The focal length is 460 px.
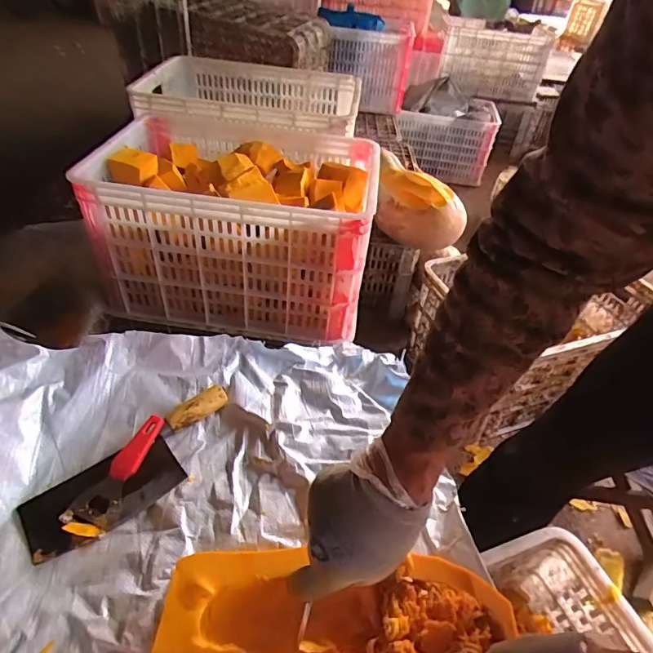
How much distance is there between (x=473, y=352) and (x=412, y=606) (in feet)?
0.785

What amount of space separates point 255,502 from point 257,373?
207mm

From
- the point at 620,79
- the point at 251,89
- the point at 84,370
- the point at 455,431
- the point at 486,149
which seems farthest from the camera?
the point at 486,149

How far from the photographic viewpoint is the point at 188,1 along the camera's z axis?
3.800ft

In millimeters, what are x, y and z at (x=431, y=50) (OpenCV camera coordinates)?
(544, -1432, 2367)

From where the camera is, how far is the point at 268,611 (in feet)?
1.373

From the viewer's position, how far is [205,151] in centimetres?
99.2

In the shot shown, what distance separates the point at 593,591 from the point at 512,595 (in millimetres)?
174

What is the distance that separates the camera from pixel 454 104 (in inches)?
86.36

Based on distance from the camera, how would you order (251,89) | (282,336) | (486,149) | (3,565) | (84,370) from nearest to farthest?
(3,565) < (84,370) < (282,336) < (251,89) < (486,149)

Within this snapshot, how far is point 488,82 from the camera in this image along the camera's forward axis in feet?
7.640

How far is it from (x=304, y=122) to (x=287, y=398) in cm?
65.2

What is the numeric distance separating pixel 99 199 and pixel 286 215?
0.972ft

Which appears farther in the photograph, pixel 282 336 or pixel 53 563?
pixel 282 336

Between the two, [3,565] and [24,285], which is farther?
[24,285]

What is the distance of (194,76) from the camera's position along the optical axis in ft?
3.690

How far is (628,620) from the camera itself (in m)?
0.563

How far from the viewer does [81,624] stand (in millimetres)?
428

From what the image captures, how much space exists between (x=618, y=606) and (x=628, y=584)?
0.399m

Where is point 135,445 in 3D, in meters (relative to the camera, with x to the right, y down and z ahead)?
(-0.234, 0.145, 0.558)

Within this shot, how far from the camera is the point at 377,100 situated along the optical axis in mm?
1995

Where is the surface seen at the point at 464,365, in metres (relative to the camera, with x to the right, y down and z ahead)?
(0.097, 0.027, 0.321)

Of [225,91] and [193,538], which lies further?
[225,91]
